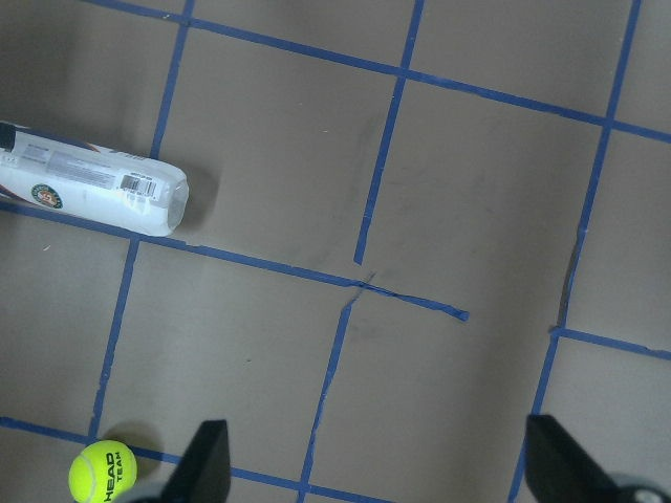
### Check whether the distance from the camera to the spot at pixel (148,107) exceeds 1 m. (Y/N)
N

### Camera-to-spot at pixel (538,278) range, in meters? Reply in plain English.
The spot at pixel (538,278) appears at a camera distance of 0.545 m.

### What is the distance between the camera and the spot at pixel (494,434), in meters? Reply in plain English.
From the viewpoint of this photo, the spot at pixel (494,434) is 0.553 m away.

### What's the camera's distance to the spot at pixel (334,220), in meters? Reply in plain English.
From where the picture was taken, the spot at pixel (334,220) is about 0.537 m away.

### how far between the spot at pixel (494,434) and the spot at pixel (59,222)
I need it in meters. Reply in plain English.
The distance from the spot at pixel (494,434) to the spot at pixel (59,222) is 0.540 m.

